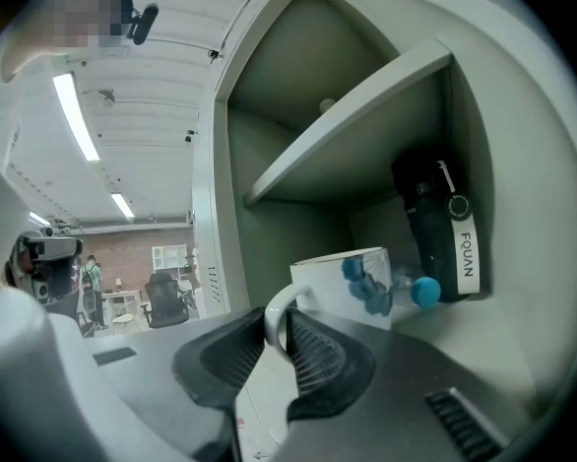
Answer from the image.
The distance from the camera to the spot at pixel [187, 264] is 379.0 centimetres.
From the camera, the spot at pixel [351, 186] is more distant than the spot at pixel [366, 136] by 14.1 centimetres.
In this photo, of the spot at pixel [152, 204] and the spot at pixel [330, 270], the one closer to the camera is the spot at pixel [330, 270].
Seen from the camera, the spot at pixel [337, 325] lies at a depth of 7.5 centimetres.
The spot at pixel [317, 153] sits 13.7 centimetres from the camera.
